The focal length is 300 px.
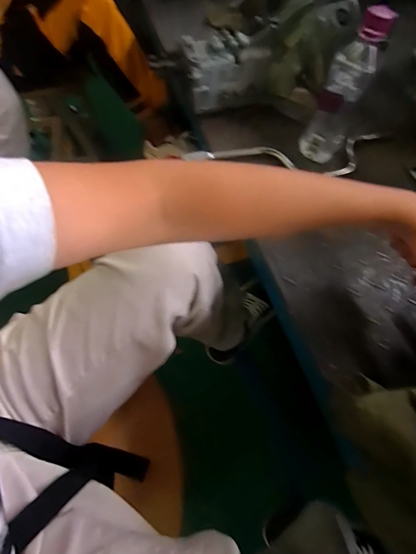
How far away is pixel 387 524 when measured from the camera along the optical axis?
0.887 ft

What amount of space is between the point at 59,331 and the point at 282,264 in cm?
29.5

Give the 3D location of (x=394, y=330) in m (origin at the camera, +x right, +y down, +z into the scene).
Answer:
(0.238, 0.068, 0.383)

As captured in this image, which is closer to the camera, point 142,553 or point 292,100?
point 142,553

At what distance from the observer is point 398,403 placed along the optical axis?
280 millimetres

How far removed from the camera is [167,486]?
0.500 metres

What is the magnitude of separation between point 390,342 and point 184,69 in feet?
1.831

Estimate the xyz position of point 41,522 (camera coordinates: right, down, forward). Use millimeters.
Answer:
(-184, 271, 337)

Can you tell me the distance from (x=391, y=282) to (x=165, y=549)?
431 millimetres

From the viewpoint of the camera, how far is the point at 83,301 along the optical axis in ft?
1.182

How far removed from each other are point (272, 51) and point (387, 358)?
0.540m

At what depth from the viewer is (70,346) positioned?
0.366m

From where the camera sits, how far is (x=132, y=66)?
808mm

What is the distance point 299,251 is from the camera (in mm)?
416

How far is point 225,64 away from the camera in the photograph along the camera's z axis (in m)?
0.525

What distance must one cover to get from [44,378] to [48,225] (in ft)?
0.908

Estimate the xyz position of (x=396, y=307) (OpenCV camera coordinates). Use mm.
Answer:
(251, 40, 400)

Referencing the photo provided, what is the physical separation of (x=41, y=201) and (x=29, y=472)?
0.355 meters

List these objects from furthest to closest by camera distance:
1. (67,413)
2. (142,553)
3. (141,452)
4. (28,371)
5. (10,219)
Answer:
(141,452), (67,413), (28,371), (142,553), (10,219)

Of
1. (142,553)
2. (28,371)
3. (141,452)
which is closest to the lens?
(142,553)

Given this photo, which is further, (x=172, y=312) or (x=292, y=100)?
(x=292, y=100)

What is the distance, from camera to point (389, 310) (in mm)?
396

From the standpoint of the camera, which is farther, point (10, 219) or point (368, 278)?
point (368, 278)
